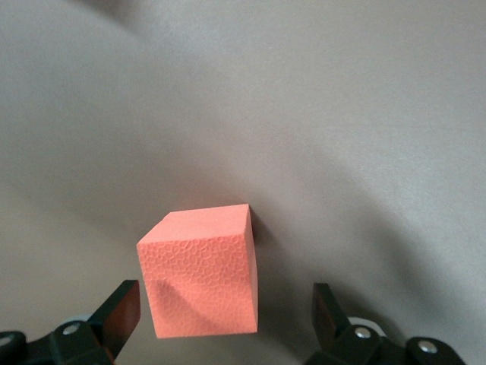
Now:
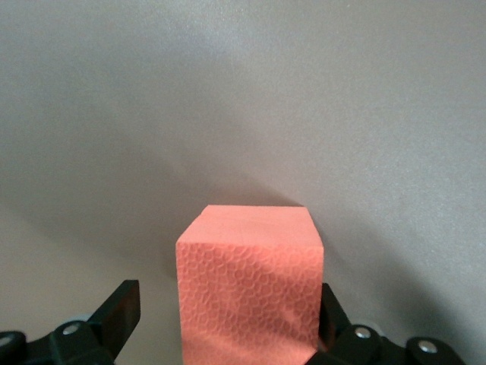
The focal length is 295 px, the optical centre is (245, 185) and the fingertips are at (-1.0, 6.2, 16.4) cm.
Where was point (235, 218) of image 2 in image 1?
[187, 217]
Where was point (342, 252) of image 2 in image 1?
[279, 237]
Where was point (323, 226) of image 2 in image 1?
[263, 218]
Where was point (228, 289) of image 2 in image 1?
[180, 274]
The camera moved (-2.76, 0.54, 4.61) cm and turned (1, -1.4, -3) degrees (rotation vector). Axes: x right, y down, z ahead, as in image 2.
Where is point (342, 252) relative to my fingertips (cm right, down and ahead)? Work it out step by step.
Same point in image 1: (279, 237)
Lens distortion: small
With the camera's turn undone = (279, 237) rotated by (-1, 1.4, 3) degrees = (284, 244)
Shift in x = 284 − 342 = -58 px
Pixels from centre = 284 − 245 = 39 px
Depth = (focal length × move right − pixels from centre × move ahead) ÷ shift = (295 × (-2.76) − 39 × 4.61) ÷ (-58) = (-814.2 − 179.79) ÷ (-58) = -993.99 ÷ (-58) = 17.1 cm
Right of the camera = (x − centre x) × depth ÷ focal length = (342 − 245) × 17.1 ÷ 295 = 5.6 cm
Down from the camera = (y − centre y) × depth ÷ focal length = (252 − 185) × 17.1 ÷ 295 = 3.9 cm
From the fingertips = (right, down, depth) − fingertips = (5.6, 3.9, 17.1) − (-1.0, 6.2, 16.4) = (6.6, -2.3, 0.7) cm
Between the fingers? no
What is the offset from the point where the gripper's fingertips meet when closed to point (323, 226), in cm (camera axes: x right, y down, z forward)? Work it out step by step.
Same point in image 1: (263, 218)
Lens distortion: small
With the camera's turn undone = (263, 218) rotated by (-1, 1.4, 3) degrees = (268, 224)
Shift in x = 268 − 323 = -55 px
Pixels from centre = 268 − 245 = 23 px
Depth = (focal length × move right − pixels from centre × move ahead) ÷ shift = (295 × (-2.76) − 23 × 4.61) ÷ (-55) = (-814.2 − 106.03) ÷ (-55) = -920.23 ÷ (-55) = 16.7 cm
Right of the camera = (x − centre x) × depth ÷ focal length = (323 − 245) × 16.7 ÷ 295 = 4.4 cm
Down from the camera = (y − centre y) × depth ÷ focal length = (226 − 185) × 16.7 ÷ 295 = 2.3 cm
From the fingertips = (right, down, depth) − fingertips = (4.4, 2.3, 16.7) − (-1.0, 6.2, 16.4) = (5.4, -3.9, 0.3) cm
Between the fingers? no
